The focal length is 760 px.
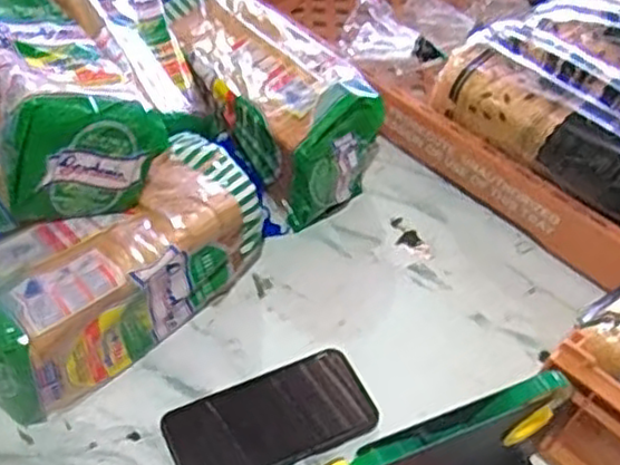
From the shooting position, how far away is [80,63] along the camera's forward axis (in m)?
0.639

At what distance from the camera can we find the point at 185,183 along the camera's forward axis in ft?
2.189

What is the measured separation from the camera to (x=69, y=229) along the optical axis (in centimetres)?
62.2

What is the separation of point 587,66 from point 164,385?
0.489 meters

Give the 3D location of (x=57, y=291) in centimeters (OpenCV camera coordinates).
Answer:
(-19.3, 4.5, 56.1)

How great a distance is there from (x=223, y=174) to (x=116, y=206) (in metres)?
0.100

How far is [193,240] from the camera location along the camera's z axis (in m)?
0.619

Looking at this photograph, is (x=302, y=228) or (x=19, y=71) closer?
(x=19, y=71)

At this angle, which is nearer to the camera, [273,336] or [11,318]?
[11,318]

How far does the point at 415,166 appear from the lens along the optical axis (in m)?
0.834

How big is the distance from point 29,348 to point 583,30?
24.44 inches

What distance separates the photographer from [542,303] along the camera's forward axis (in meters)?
0.729

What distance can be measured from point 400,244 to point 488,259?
0.085 m

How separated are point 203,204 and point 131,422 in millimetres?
191

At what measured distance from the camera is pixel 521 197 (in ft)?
2.479

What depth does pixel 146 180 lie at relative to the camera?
647mm

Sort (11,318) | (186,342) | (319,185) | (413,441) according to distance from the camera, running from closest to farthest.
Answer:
(413,441) < (11,318) < (186,342) < (319,185)

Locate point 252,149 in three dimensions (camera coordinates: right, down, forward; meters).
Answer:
(-0.056, -0.080, 0.739)

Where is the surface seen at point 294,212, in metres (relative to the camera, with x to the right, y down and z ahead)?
(-0.016, -0.019, 0.748)

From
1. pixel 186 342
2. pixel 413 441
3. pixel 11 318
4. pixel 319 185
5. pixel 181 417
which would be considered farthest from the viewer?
pixel 319 185

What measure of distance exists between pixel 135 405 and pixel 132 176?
192mm

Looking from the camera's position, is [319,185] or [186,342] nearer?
[186,342]

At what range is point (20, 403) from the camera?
23.17 inches
